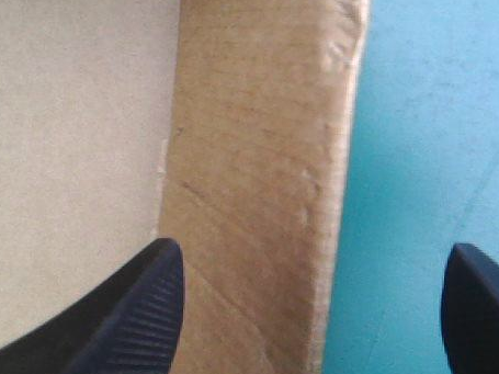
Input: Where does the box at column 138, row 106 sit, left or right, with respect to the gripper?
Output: left
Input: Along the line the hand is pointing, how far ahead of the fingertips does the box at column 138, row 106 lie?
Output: 11.3 cm
